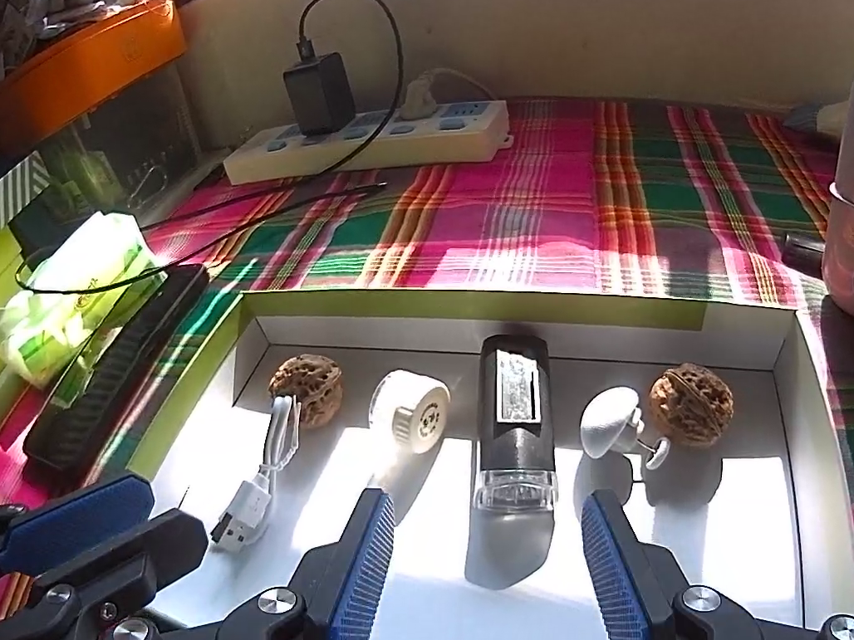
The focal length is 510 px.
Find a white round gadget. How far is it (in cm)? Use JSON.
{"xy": [410, 406], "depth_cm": 17.2}
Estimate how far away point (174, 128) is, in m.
0.45
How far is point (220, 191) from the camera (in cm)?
41.7
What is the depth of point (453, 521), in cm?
16.9
